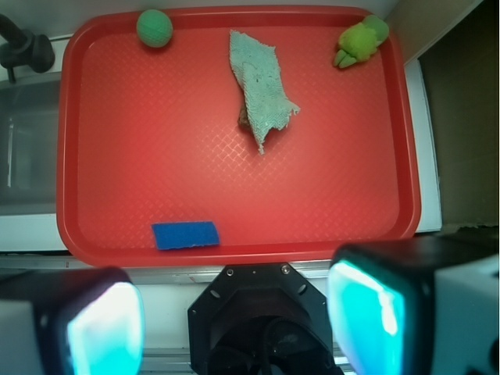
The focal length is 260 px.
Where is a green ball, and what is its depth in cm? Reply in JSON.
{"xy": [155, 29], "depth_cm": 28.2}
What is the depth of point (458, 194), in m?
0.270
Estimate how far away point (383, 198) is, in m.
0.292
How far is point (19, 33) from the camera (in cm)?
27.1
